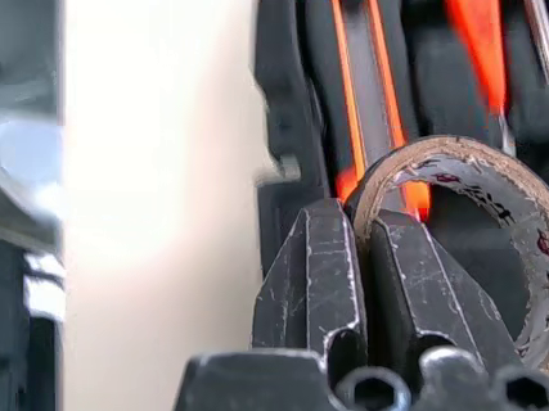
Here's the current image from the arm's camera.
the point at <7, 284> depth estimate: 0.35 m
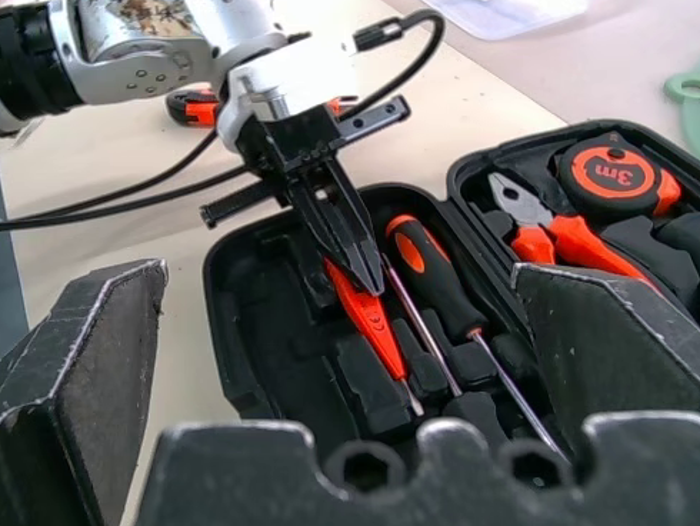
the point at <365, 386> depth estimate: 0.26 m
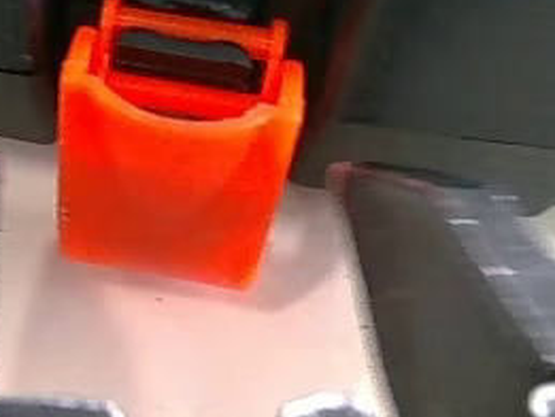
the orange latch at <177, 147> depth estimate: 0.10 m
